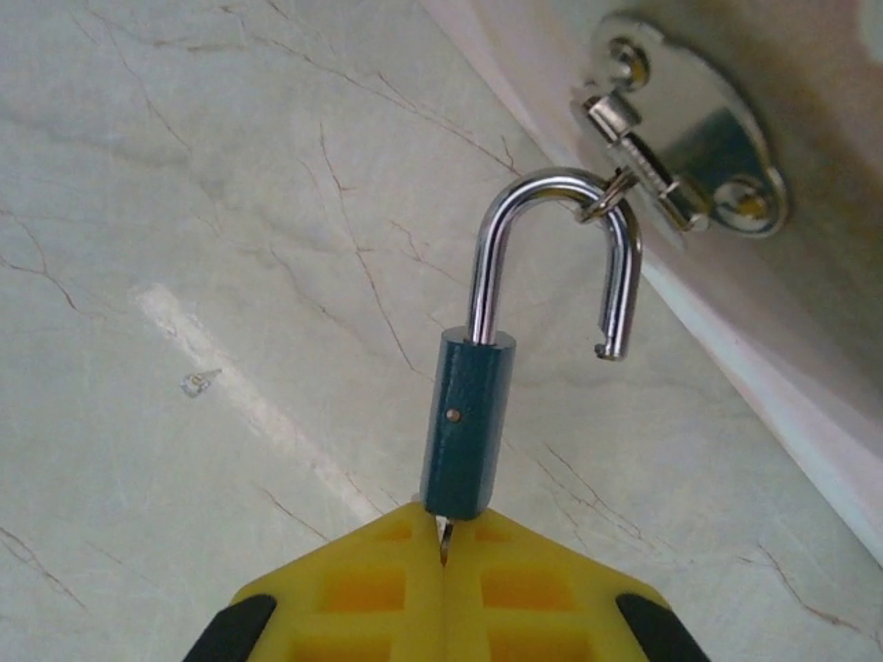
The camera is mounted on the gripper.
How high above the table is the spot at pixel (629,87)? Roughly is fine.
5 centimetres
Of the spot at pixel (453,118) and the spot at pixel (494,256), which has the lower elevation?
The spot at pixel (453,118)
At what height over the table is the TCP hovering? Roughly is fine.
4 centimetres
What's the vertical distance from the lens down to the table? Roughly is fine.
13 centimetres
